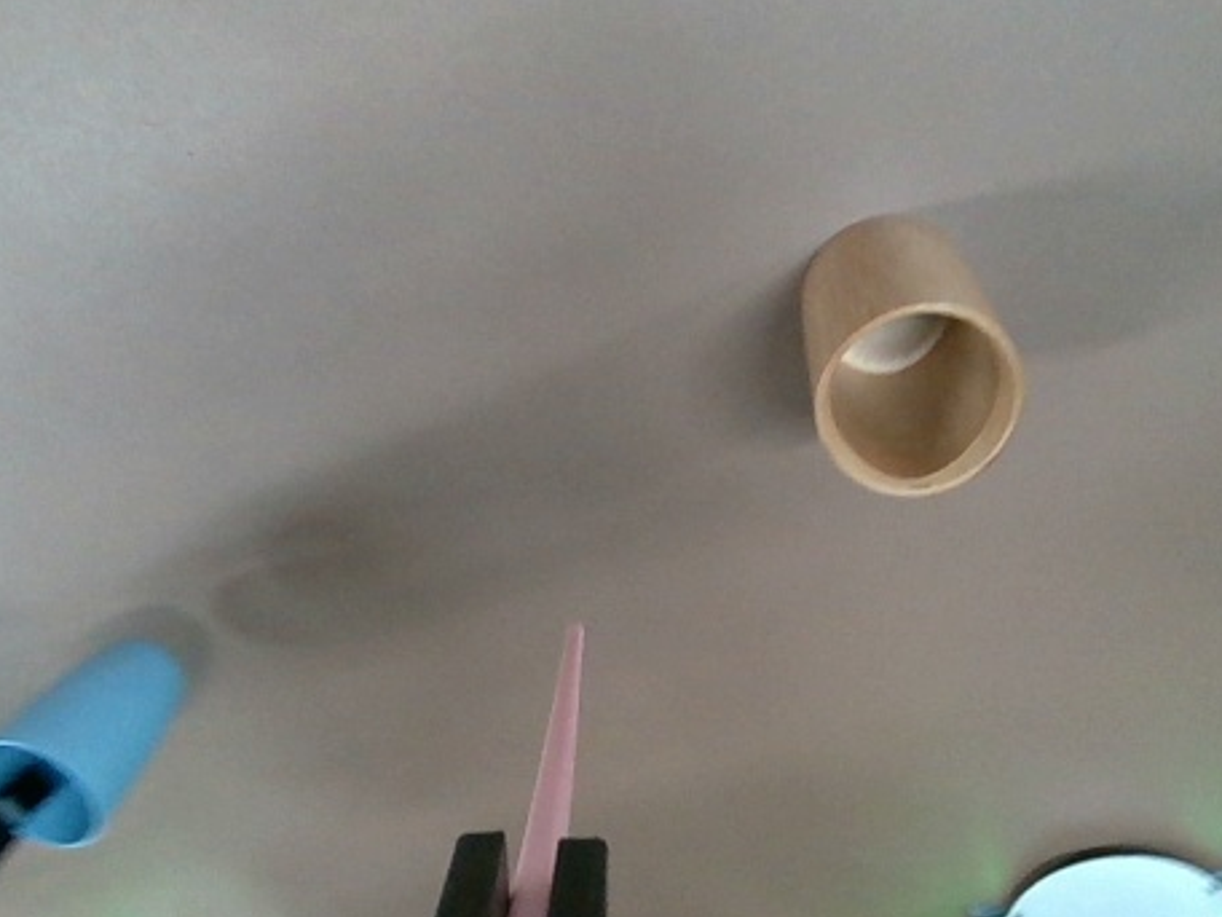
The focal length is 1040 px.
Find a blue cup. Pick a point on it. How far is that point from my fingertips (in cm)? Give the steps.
Where the fingertips would meet: pixel (532, 886), depth ≈ 16.4 cm
Blue cup: pixel (92, 730), depth ≈ 56.4 cm
Forward = object depth - fingertip depth = 56.4 - 16.4 = 40.0 cm
Right of the fingertips ≈ -26.7 cm
Down from the fingertips ≈ 6.2 cm
Distance = sqrt(forward^2 + right^2 + down^2) = sqrt(40.0^2 + (-26.7)^2 + 6.2^2) = 48.5 cm
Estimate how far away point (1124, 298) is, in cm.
49.6
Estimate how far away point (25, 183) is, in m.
0.531
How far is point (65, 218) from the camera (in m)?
0.539
